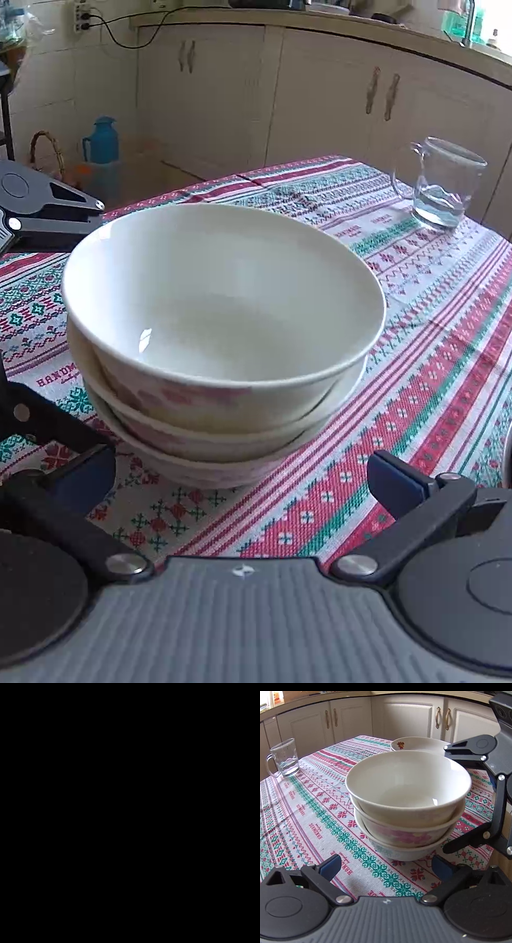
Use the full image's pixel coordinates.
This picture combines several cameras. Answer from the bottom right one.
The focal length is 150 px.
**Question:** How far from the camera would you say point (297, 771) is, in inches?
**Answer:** Close to 14 inches.

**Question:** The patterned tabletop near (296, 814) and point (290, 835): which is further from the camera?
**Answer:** The patterned tabletop near (296, 814) lies farther out.

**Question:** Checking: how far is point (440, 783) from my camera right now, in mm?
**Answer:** Point (440, 783) sits about 150 millimeters away.

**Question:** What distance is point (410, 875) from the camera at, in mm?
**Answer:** Depth: 150 millimeters.

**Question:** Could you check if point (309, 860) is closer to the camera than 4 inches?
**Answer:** No

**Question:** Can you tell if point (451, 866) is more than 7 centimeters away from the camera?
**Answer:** Yes

